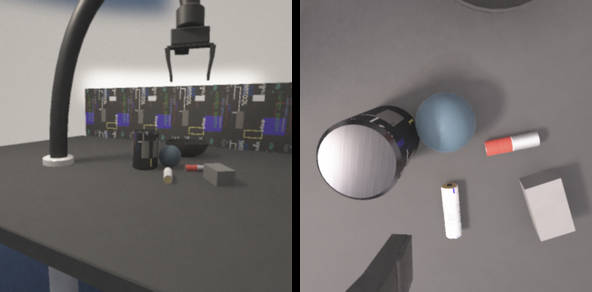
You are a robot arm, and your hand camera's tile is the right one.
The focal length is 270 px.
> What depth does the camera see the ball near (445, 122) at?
Roughly 27cm.
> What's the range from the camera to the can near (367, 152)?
24cm, roughly.
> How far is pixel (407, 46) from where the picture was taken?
Somewhere near 32cm.
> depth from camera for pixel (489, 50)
Depth: 32cm.
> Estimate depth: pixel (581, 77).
Depth: 32cm.
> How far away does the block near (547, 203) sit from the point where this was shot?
The depth is 32cm.
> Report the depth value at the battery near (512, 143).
32cm or so.
